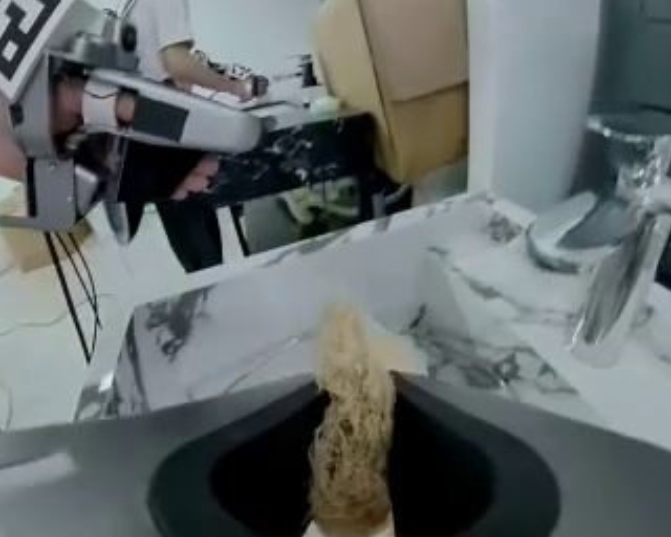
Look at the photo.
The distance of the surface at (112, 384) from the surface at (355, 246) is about 24.9cm.
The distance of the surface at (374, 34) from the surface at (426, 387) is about 66.2cm.
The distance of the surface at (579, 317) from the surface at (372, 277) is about 21.6cm.
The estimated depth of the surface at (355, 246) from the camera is 33.0cm.
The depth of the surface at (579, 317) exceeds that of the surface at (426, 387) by 11.8cm.
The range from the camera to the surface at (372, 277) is 36.2cm.
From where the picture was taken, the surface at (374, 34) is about 52.4cm away.
